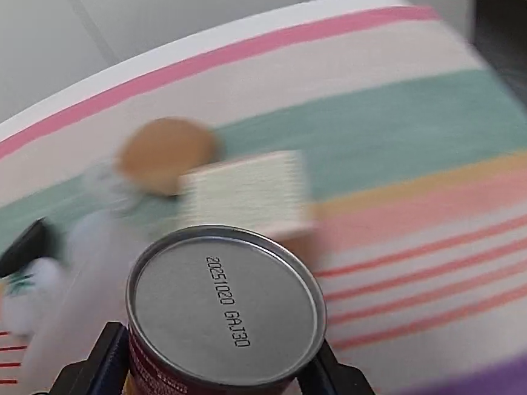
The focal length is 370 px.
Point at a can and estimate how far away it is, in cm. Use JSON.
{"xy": [224, 332], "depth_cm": 9.0}
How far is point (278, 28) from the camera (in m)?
0.311
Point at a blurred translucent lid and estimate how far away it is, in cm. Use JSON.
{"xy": [91, 278], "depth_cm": 22.8}
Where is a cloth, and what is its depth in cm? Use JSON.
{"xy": [478, 230], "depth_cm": 15.7}
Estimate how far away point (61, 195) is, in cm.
28.9
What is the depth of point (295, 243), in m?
0.150
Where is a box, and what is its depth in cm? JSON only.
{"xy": [246, 194], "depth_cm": 15.5}
